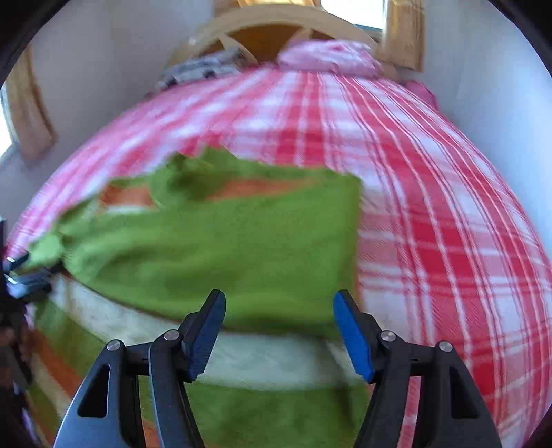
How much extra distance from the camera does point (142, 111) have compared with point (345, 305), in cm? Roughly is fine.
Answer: about 57 centimetres
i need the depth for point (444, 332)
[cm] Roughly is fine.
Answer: about 12 centimetres
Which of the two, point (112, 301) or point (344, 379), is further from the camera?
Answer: point (112, 301)
